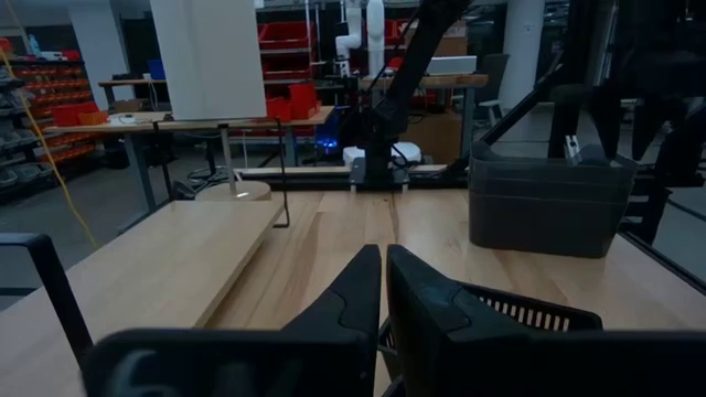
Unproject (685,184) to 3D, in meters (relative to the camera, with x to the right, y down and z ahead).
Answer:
(0.648, -0.033, 0.694)

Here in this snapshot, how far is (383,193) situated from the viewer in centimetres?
71.9

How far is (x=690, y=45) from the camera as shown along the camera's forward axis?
15.28 inches

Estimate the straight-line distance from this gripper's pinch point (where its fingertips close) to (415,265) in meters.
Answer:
0.021

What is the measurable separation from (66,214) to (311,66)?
2.382m

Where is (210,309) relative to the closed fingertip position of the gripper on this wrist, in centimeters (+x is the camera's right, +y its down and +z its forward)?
(-15.2, 8.6, 23.8)

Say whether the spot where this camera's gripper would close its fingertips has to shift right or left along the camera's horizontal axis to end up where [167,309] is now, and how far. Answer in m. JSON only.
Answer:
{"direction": "left", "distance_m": 0.194}

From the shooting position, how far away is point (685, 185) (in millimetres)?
695

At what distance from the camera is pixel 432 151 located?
2.616m

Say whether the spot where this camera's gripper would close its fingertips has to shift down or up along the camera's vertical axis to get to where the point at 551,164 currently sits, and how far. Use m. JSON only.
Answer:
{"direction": "up", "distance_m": 0.064}

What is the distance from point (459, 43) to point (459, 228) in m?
2.159

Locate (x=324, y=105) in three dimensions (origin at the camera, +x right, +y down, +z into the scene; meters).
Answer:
(-0.248, -0.779, 2.884)

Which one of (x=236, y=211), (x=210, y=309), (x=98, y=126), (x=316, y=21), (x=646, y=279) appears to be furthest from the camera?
(x=316, y=21)

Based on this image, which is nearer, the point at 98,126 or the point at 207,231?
the point at 207,231

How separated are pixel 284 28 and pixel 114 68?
201.1 centimetres

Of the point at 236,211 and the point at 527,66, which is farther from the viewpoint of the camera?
the point at 527,66

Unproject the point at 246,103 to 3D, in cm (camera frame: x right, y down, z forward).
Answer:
(-17.6, -15.9, 57.6)

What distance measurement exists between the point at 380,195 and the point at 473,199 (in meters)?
0.244

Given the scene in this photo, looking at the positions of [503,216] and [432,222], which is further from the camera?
[432,222]

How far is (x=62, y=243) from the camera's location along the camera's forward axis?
2.261m

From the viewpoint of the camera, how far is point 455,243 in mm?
521

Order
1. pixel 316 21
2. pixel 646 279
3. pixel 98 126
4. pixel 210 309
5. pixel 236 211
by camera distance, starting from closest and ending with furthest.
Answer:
pixel 210 309 < pixel 646 279 < pixel 236 211 < pixel 98 126 < pixel 316 21

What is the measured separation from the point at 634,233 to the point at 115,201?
3346 millimetres

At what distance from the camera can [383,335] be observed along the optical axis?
0.904ft

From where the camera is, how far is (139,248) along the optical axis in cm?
46.9

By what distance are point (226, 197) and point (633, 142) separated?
64.5 centimetres

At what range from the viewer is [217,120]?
0.578 metres
